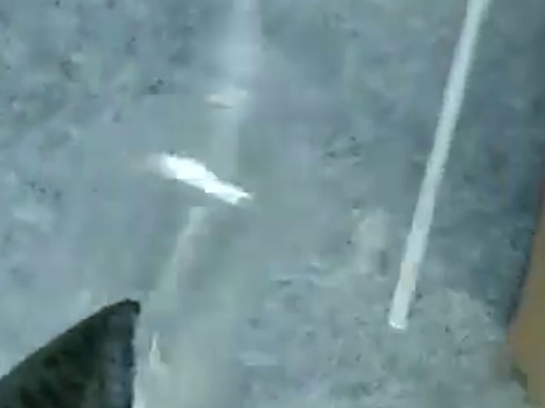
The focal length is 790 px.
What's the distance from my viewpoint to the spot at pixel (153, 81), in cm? Looks like 16.7 cm.
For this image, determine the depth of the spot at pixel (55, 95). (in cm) Maybe 17.1 cm.
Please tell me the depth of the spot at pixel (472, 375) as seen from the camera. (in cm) I'd say 17.0 cm.
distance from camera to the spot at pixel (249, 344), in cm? Looks like 17.6 cm.
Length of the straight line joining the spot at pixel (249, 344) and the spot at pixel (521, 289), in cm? Somewhere around 5.8 cm.
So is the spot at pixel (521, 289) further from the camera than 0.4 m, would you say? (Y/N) N.
